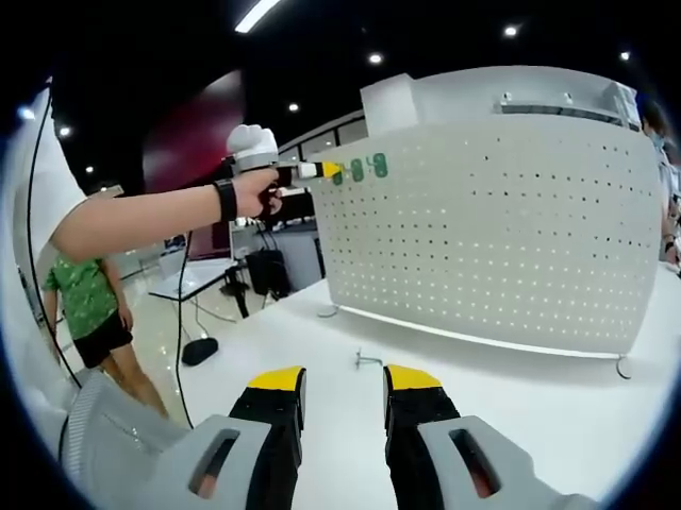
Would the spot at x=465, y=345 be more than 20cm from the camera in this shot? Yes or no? yes
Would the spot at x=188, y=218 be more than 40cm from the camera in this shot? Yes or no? no
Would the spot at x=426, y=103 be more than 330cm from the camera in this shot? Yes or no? no
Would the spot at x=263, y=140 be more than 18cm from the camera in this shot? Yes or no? yes
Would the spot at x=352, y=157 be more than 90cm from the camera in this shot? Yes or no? no
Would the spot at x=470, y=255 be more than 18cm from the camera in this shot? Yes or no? yes
